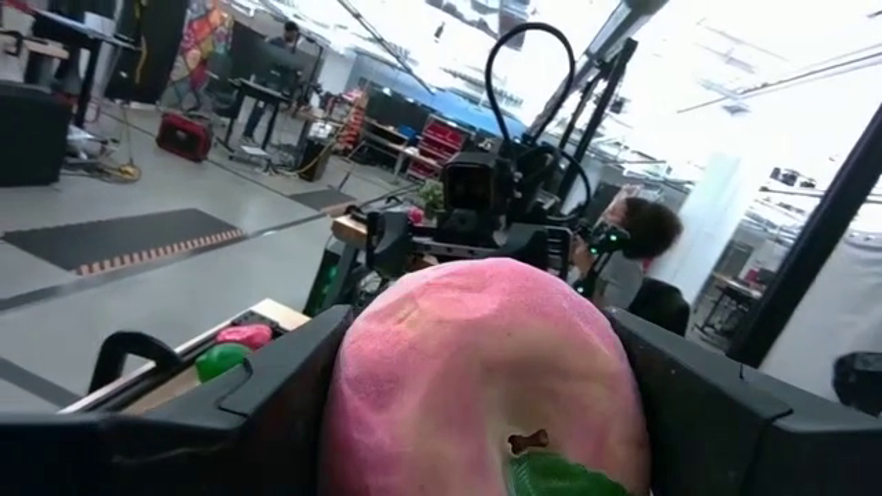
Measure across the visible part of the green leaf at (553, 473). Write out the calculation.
Actual size ~ 1.6 cm
Endpoints: (509, 473), (604, 473)
Size in the image = 604 - 509 = 95 px
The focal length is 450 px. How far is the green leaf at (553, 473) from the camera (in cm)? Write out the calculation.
Depth = focal length * actual size / size in the image = 450 * 1.6 / 95 = 7.6 cm
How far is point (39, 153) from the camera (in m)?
2.71
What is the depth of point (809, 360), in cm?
248.5
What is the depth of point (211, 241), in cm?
307.6
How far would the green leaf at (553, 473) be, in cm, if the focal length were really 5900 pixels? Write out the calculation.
Depth = focal length * actual size / size in the image = 5900 * 1.6 / 95 = 99.4 cm
